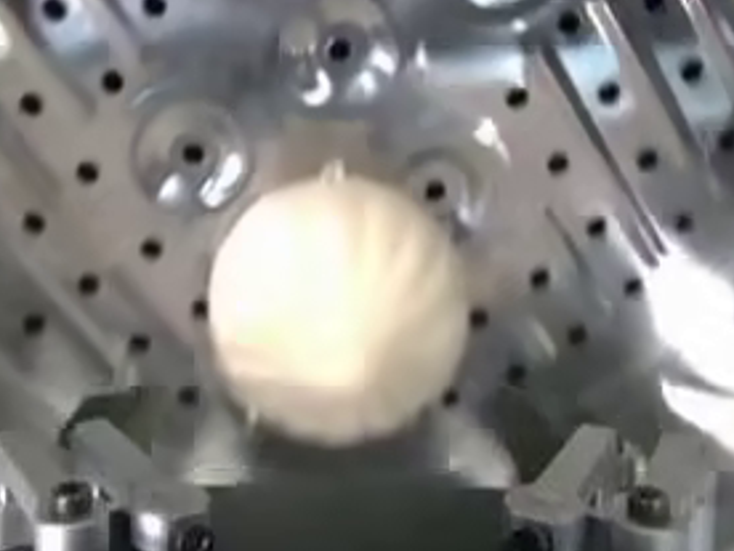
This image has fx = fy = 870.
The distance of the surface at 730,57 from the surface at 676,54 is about 0.6 in.
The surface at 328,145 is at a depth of 10.0 in.
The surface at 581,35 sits 9.8 in from the camera.
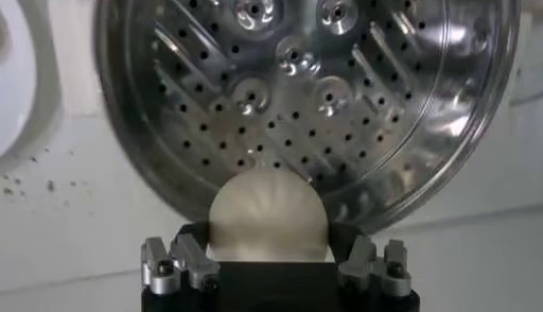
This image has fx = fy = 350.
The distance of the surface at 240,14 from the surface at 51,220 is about 15.6 in.
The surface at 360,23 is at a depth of 11.6 in.
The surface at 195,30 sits 10.9 in from the camera.
